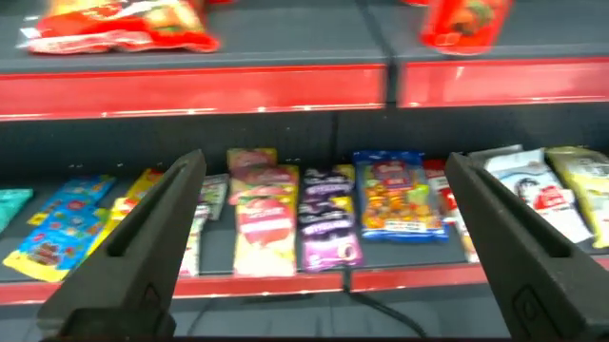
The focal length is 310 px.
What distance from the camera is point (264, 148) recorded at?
0.744 m

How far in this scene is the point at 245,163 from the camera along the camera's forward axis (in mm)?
750

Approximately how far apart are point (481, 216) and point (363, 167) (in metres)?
0.615

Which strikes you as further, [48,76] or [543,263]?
[48,76]

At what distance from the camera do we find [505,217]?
90 mm

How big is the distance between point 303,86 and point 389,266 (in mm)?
424

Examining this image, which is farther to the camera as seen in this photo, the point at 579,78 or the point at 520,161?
the point at 520,161

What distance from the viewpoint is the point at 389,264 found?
1.928 ft

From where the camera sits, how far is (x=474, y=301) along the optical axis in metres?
0.937

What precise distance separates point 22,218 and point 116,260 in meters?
0.812

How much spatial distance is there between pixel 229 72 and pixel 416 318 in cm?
89.3

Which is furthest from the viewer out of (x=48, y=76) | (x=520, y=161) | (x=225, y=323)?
(x=225, y=323)

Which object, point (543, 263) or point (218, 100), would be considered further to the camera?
point (218, 100)

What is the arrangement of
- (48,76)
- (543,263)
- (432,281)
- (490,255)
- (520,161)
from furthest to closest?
(520,161)
(432,281)
(48,76)
(490,255)
(543,263)

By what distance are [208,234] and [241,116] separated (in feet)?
0.849

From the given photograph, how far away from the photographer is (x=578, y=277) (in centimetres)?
7.1

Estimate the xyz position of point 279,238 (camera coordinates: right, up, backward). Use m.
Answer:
(-0.048, -0.118, -0.608)

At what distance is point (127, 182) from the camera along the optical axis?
730mm

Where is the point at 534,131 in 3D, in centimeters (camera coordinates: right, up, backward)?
(55.3, 11.3, -75.0)

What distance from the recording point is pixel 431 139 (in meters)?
0.745

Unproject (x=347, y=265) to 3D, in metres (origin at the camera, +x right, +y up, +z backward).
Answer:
(0.080, -0.161, -0.579)

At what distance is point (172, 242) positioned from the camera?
0.306 ft

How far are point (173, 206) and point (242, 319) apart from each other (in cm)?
90.3
